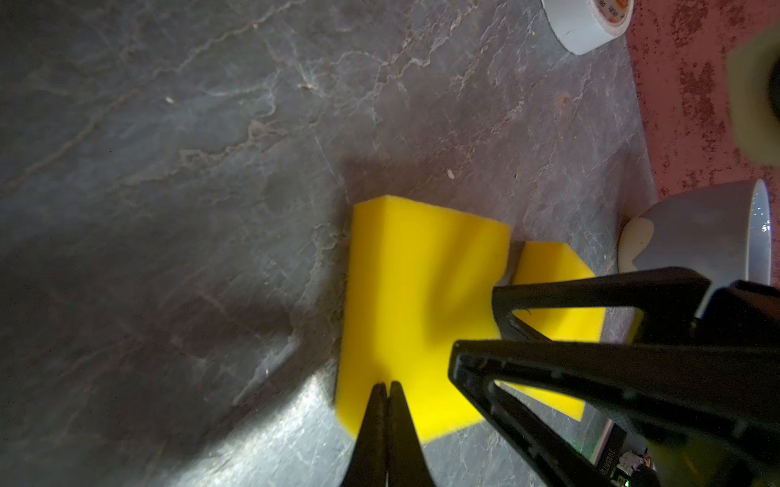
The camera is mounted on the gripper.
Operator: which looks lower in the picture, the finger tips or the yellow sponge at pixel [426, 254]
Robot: The finger tips are lower in the picture.
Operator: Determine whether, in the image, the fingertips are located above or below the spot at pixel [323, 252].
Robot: The fingertips appear below the spot at pixel [323, 252] in the image.
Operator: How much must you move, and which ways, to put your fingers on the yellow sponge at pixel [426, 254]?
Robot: 16 millimeters right, 37 millimeters up and 29 millimeters forward to reach the yellow sponge at pixel [426, 254].
